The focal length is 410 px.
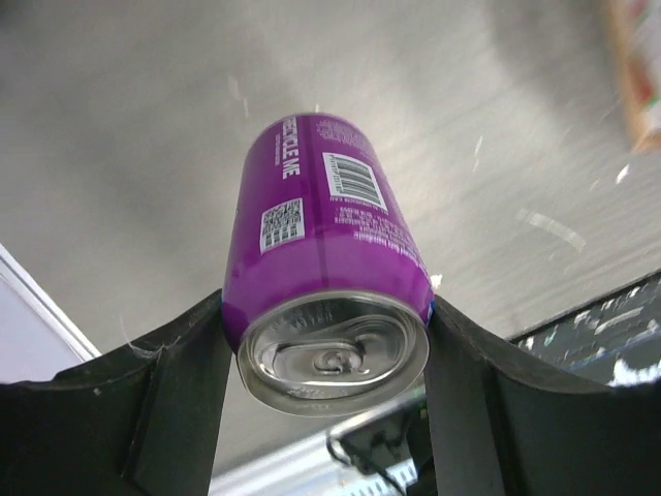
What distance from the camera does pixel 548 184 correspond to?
0.357 meters

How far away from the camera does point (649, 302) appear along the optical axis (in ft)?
1.343

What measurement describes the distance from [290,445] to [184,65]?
1.301 ft

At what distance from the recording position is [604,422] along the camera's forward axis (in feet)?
0.160

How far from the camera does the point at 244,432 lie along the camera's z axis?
1.453 feet

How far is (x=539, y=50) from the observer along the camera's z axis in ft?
1.035

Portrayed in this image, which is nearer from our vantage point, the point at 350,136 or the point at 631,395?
the point at 631,395

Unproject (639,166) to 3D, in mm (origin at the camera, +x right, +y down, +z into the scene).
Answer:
(276, -74, 356)

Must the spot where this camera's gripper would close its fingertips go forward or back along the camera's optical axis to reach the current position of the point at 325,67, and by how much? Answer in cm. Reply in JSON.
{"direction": "forward", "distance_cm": 16.3}

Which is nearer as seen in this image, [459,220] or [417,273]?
[417,273]

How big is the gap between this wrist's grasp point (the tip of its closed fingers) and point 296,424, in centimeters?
34.3

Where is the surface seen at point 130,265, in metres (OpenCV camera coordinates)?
(-0.181, 0.014, 0.363)

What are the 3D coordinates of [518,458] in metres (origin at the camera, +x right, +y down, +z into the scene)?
(0.032, 0.035, 0.067)

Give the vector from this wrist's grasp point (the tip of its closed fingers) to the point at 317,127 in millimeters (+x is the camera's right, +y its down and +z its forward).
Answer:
(-3, -68, 19)

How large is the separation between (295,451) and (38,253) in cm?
32.9

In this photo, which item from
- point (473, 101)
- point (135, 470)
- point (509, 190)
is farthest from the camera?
point (509, 190)

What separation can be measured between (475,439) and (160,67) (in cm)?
32.6

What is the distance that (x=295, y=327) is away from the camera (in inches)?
4.41

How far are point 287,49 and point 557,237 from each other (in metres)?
0.292

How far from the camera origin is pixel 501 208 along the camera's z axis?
36.3 cm

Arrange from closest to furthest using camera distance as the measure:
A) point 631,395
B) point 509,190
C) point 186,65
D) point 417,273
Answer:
point 631,395 < point 417,273 < point 186,65 < point 509,190

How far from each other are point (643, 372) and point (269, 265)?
50.6 cm

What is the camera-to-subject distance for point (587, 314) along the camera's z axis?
41.1 cm

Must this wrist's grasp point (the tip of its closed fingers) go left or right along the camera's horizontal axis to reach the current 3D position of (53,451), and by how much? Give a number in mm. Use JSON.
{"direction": "left", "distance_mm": 35}

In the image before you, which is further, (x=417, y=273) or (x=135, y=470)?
(x=417, y=273)

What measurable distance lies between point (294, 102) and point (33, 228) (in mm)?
250

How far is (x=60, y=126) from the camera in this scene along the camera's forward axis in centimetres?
31.6
